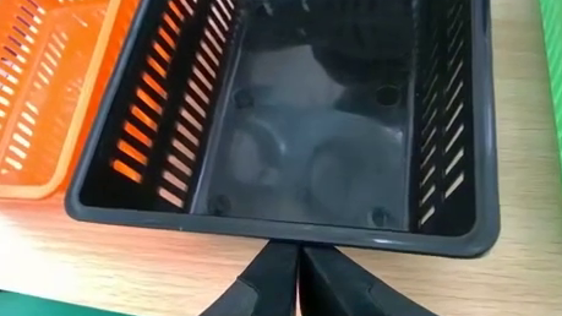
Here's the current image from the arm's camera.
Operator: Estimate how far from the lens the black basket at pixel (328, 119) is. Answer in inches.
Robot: 6.7
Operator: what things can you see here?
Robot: a black basket, an orange basket, parts of green objects, a wooden surface, gripper fingers
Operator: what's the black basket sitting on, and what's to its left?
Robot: it's on a light wooden surface, with an orange basket to its left.
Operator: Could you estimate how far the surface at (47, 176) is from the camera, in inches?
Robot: 7.4
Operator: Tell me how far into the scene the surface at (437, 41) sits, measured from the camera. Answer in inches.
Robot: 5.9
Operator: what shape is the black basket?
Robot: rectangular with rounded corners
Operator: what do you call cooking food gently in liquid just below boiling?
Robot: simmering
